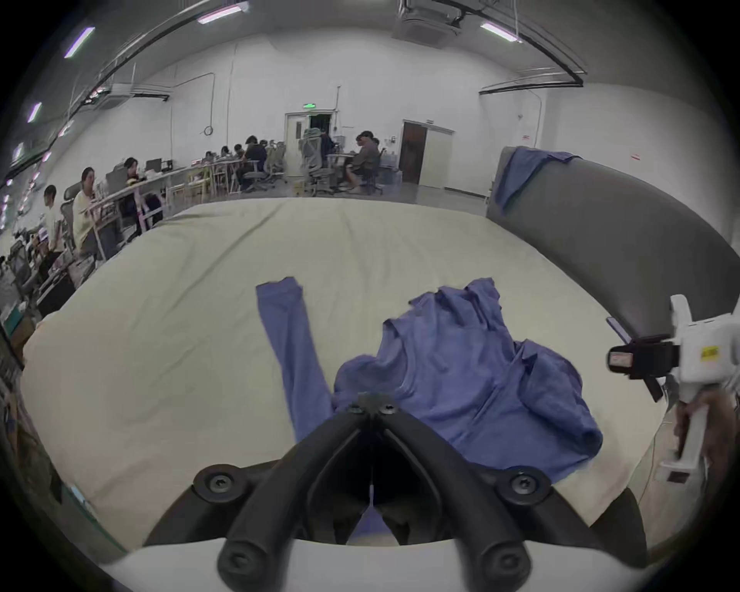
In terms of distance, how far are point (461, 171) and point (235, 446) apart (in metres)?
8.228

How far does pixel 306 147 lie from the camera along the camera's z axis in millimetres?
2978

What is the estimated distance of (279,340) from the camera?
318 mm

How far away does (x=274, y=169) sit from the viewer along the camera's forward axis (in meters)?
4.248

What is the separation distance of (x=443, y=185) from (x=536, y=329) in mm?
7593

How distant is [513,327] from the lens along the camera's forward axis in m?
0.394

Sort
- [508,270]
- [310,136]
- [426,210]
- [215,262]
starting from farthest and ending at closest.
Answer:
1. [310,136]
2. [426,210]
3. [508,270]
4. [215,262]

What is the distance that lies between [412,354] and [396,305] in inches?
5.36

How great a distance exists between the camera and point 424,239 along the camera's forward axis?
2.421 ft

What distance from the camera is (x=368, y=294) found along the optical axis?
0.439 m

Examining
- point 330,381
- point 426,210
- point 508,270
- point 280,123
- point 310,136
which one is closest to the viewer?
point 330,381

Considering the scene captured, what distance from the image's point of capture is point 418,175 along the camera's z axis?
6346 millimetres

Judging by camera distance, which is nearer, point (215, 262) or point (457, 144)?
point (215, 262)

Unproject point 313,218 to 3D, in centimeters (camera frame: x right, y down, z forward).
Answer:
(-22.7, -31.0, 81.6)

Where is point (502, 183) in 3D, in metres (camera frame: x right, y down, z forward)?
(0.773, -0.661, 1.023)

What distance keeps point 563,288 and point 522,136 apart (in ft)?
27.581

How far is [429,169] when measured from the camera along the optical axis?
20.449 ft

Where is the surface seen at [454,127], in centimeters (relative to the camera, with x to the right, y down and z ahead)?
(270.0, -543.3, 535.6)

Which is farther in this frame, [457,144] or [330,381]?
[457,144]

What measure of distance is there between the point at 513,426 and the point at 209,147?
8712 millimetres

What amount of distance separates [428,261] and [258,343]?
47.0 centimetres

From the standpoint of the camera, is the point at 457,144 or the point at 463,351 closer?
the point at 463,351

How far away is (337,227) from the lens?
738 mm
